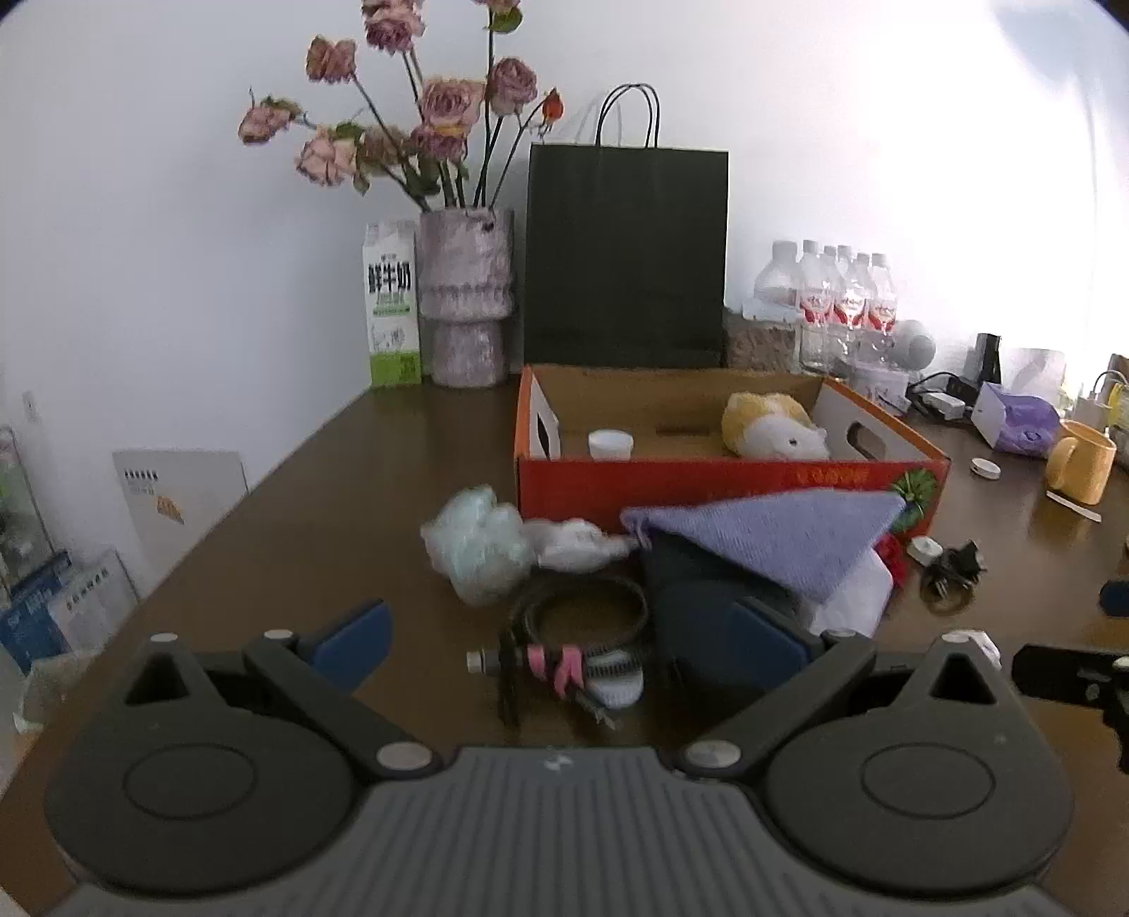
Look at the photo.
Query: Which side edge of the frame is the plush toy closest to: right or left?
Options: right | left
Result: right
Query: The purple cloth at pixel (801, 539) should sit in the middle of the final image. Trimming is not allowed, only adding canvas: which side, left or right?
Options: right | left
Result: right
